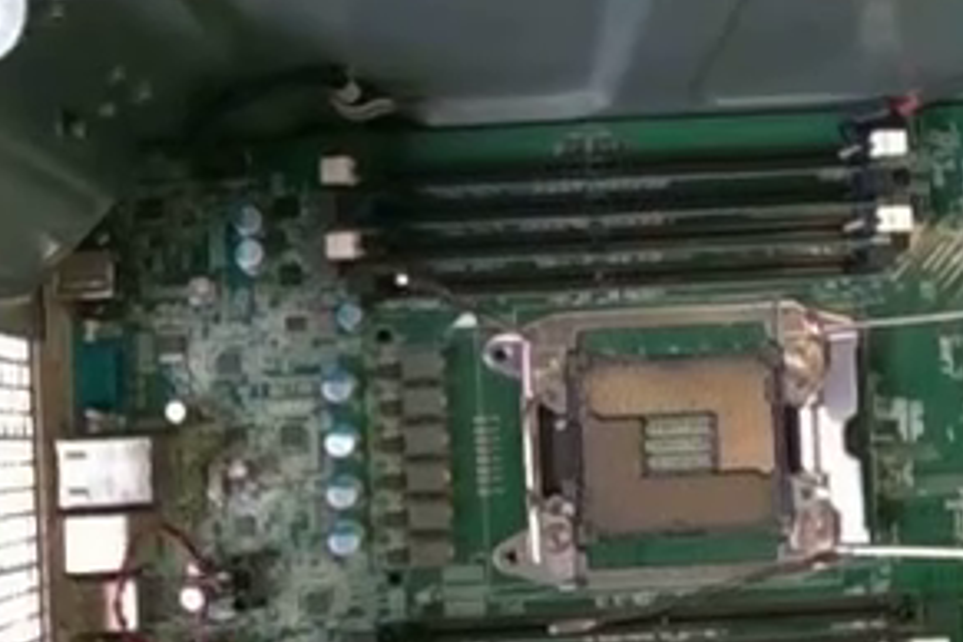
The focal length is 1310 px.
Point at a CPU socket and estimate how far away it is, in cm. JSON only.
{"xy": [686, 428], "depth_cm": 35.6}
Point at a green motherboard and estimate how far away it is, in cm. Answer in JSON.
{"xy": [633, 474], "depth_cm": 35.5}
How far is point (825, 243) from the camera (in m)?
0.358
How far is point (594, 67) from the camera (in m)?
0.313
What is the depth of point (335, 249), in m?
0.343
